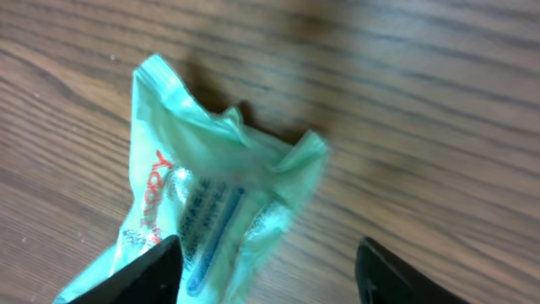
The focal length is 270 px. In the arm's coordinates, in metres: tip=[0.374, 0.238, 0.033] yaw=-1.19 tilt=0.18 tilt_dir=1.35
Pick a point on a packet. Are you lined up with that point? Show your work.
Packet: pixel (224, 181)
Spot straight below the gripper: (279, 197)
Offset right in the picture ≈ -0.015 m
Offset up in the picture ≈ 0.023 m
Picture right, in the arm's axes = (cos(yaw), sin(yaw)) = (cos(-1.19), sin(-1.19)) = (0.372, -0.928)
Picture up, in the arm's axes = (-sin(yaw), cos(yaw)) = (0.928, 0.372)
Move = offset right × picture right + offset up × picture up = -0.015 × (0.372, -0.928) + 0.023 × (0.928, 0.372) = (0.016, 0.022) m
New position = tip + move = (0.374, 0.238) + (0.016, 0.022) = (0.390, 0.260) m
Length of the move = √(0.016² + 0.022²) = 0.027 m
Lined up (within 0.02 m)? 0.027 ≥ 0.02, so no
